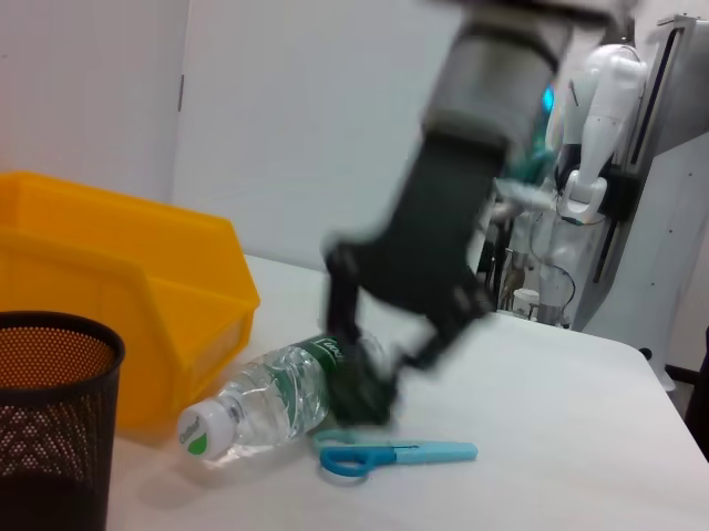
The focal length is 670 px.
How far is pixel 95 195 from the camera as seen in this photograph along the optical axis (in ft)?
1.766

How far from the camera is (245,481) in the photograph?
0.415 metres

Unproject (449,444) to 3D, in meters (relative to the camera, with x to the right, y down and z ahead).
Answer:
(0.073, 0.127, 0.486)

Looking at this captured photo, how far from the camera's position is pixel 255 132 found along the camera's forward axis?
2.732 feet

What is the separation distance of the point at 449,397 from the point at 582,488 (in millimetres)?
131

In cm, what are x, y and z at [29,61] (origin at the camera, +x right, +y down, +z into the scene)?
(-25.2, -16.4, 54.1)

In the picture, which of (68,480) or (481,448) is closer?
(68,480)

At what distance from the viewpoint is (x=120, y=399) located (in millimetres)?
433

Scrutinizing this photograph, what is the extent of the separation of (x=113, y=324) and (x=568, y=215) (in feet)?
5.261

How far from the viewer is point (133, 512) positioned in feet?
1.223

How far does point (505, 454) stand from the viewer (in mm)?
503

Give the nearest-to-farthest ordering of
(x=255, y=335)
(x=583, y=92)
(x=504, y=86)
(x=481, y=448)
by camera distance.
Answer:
(x=504, y=86) → (x=481, y=448) → (x=255, y=335) → (x=583, y=92)

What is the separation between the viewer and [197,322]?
53.8 cm

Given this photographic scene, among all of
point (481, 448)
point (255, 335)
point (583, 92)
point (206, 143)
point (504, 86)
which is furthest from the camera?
point (583, 92)

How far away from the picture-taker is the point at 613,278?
200.8cm

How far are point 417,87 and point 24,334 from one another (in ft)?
1.806

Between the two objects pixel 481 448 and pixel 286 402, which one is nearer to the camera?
pixel 286 402

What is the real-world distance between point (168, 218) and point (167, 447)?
18.2cm

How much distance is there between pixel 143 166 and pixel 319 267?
0.796ft

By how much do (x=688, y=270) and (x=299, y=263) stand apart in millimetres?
1515

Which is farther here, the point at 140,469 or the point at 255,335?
the point at 255,335

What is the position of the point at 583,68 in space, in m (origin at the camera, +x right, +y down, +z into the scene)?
(0.667, -0.567, 1.923)

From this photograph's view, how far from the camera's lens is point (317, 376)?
0.459m
